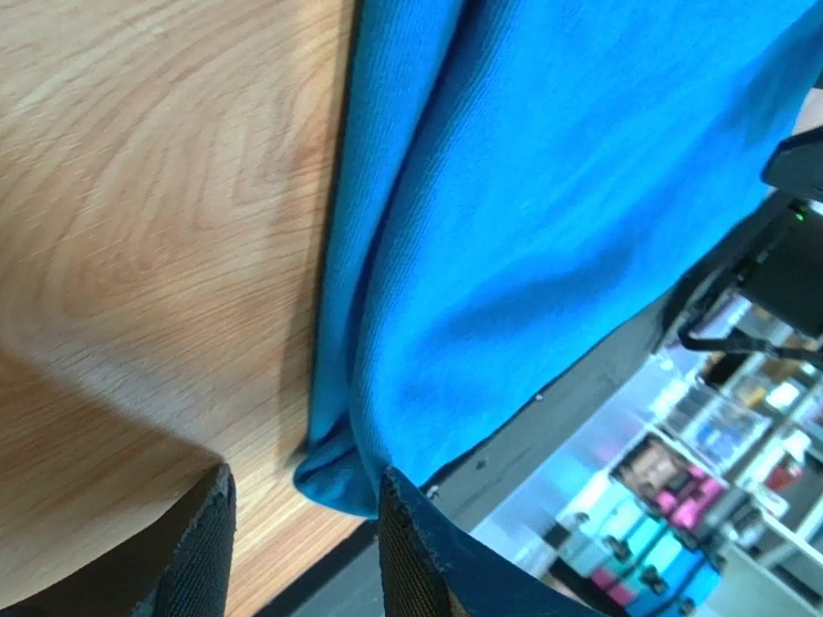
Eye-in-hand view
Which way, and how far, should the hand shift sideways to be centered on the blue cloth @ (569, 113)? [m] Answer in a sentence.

The lateral shift required before the jaws line up with the blue cloth @ (569, 113) is 0.048 metres to the right.

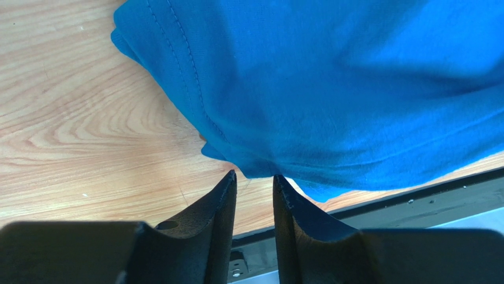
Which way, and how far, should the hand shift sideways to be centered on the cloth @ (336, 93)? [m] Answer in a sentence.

The lateral shift required before the jaws line up with the cloth @ (336, 93) is 0.036 metres to the right.

